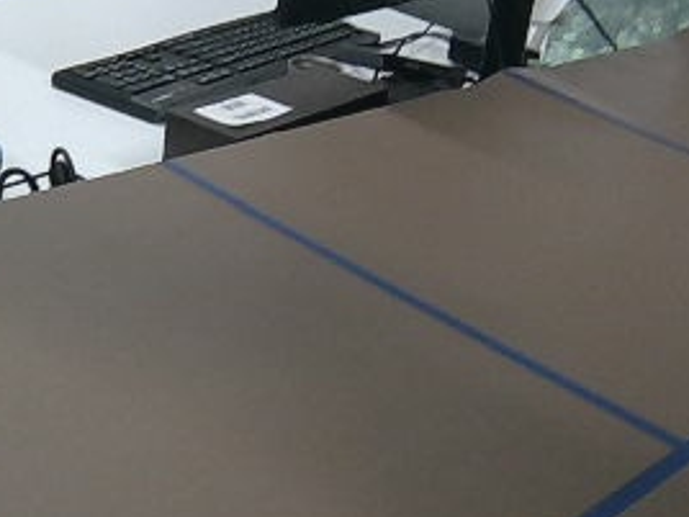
Q1. At what distance from the camera does point (422, 232) appear? Tell me briefly.
A1. The z-distance from the camera to point (422, 232) is 77.0 centimetres.

Q2. At what distance from the camera does point (515, 171) appear? Tell me briefly.
A2. The z-distance from the camera to point (515, 171) is 89.1 centimetres.

Q3. At what distance from the camera does point (626, 122) appear? Tell me briefly.
A3. The z-distance from the camera to point (626, 122) is 102.9 centimetres.

